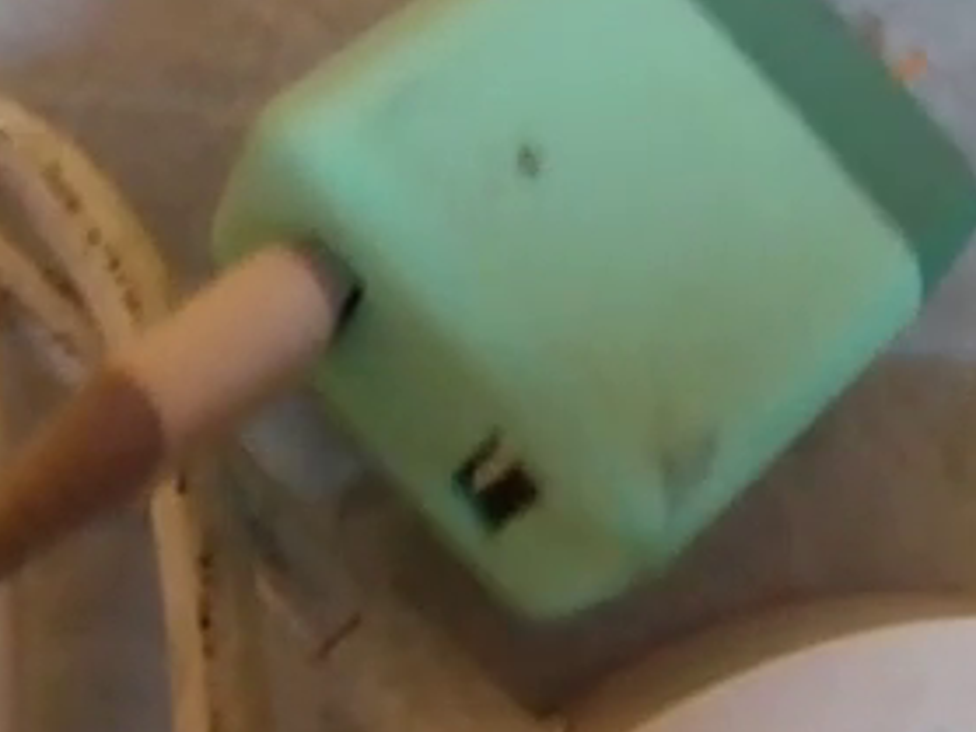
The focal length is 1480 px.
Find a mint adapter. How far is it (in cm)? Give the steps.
Position in the image: (627, 197)
Opposite edges: (411, 8), (787, 442)
Apparent size = √((787 − 411)² + (442 − 8)²) = 574 px
Actual size ≈ 4.1 cm
Distance = focal length × actual size / apparent size = 1480 × 4.1 / 574 = 10.6 cm
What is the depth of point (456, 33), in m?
0.101
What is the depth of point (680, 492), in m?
0.102
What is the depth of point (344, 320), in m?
0.102
